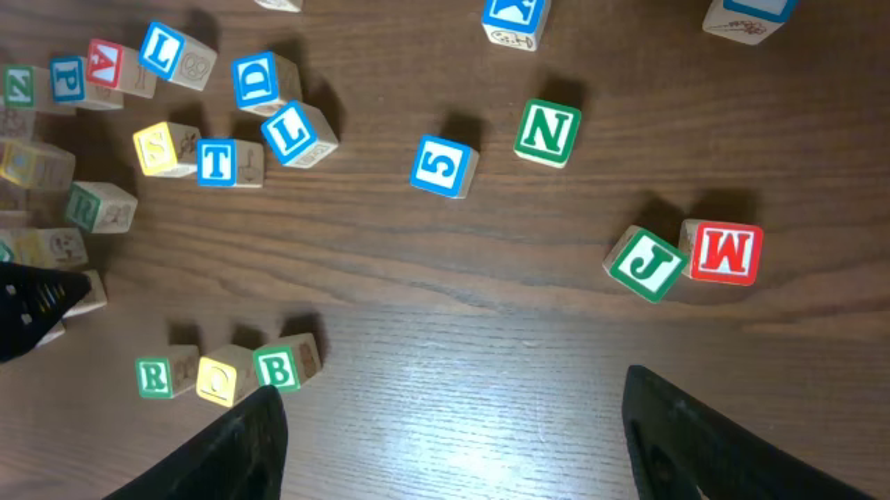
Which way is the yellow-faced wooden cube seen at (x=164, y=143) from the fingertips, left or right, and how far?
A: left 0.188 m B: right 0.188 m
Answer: A
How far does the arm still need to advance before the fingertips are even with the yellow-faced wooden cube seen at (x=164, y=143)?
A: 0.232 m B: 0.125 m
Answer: A
